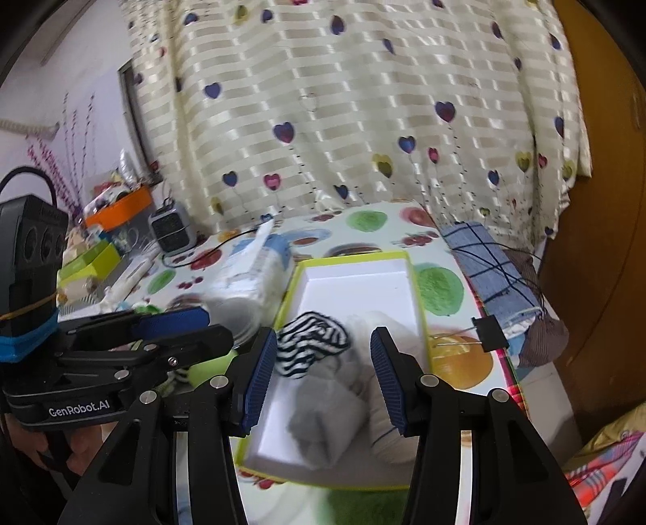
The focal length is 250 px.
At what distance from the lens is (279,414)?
0.670 feet

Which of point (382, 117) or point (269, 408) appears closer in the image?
point (269, 408)

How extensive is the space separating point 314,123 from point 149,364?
0.638 meters

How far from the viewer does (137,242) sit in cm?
72.0

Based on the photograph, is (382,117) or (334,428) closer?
(334,428)

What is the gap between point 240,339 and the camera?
0.224 meters

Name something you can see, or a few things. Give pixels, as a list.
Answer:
- green-edged box [416, 279]

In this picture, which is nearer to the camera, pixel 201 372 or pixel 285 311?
pixel 201 372

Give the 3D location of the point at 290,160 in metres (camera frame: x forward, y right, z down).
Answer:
(0.654, -0.089, -0.315)

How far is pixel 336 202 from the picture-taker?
69.7cm

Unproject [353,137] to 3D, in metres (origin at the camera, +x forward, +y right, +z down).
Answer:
(0.589, 0.084, -0.353)

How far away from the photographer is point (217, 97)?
51.0 cm

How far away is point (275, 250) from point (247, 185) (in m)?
0.404

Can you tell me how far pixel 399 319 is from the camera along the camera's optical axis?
10.72 inches

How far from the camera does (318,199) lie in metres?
0.717

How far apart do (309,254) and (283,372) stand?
0.252 meters

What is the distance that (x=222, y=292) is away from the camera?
286 millimetres

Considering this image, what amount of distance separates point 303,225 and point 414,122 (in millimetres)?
394
